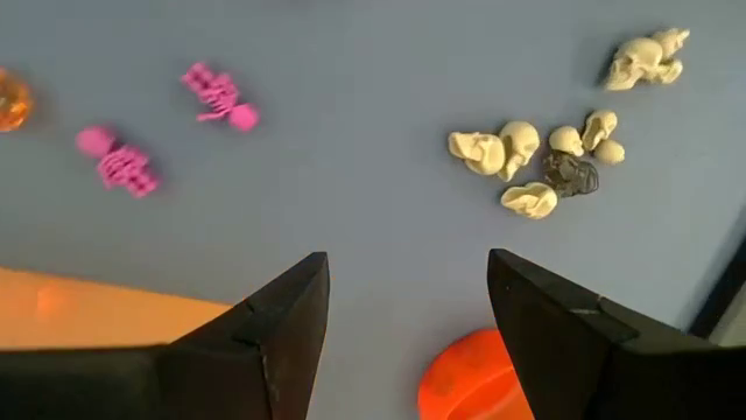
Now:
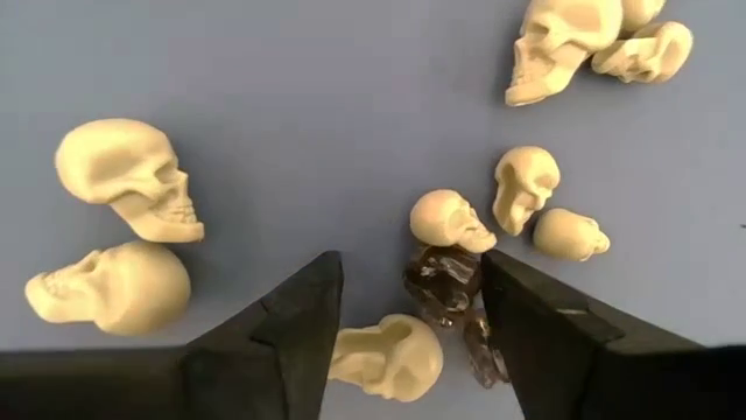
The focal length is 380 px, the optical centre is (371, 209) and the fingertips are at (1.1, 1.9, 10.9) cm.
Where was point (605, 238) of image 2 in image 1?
[625, 155]
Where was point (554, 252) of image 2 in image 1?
[604, 160]
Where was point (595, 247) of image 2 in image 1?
[622, 159]
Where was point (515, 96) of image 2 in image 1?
[611, 88]
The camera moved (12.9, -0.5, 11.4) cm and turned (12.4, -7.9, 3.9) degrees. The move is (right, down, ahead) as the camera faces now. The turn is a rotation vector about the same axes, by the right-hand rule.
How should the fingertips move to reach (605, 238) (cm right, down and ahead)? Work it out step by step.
Same point in image 1: (625, 155)
Lens distortion: small
With the camera's turn undone = (625, 155) rotated by (-12.4, 7.9, -3.9) degrees = (703, 216)
Disparity in x = 703 - 605 = 98 px
Pixels from centre = 703 - 371 = 332 px
Depth = (focal length × move right - pixels from centre × move ahead) / disparity = (380 × 12.9 - 332 × 11.4) / 98 = (4902 - 3784.8) / 98 = 1117.2 / 98 = 11.4 cm
Right of the camera = (x - centre x) × depth / focal length = (605 - 371) × 11.4 / 380 = 7.0 cm
Down from the camera = (y - centre y) × depth / focal length = (238 - 209) × 11.4 / 380 = 0.9 cm
Offset = (right, down, depth) - fingertips = (7.0, 0.9, 11.4) - (1.1, 1.9, 10.9) = (5.9, -1.0, 0.5) cm
Would the fingertips close on that exact spot? no
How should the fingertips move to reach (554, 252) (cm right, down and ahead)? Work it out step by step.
Same point in image 1: (604, 160)
Lens distortion: small
With the camera's turn undone = (604, 160) rotated by (-12.4, 7.9, -3.9) degrees = (679, 223)
Disparity in x = 679 - 554 = 125 px
Pixels from centre = 679 - 371 = 308 px
Depth = (focal length × move right - pixels from centre × move ahead) / disparity = (380 × 12.9 - 308 × 11.4) / 125 = (4902 - 3511.2) / 125 = 1390.8 / 125 = 11.1 cm
Right of the camera = (x - centre x) × depth / focal length = (554 - 371) × 11.1 / 380 = 5.3 cm
Down from the camera = (y - centre y) × depth / focal length = (252 - 209) × 11.1 / 380 = 1.3 cm
Offset = (right, down, depth) - fingertips = (5.3, 1.3, 11.1) - (1.1, 1.9, 10.9) = (4.2, -0.6, 0.2) cm
Would the fingertips close on that exact spot? maybe
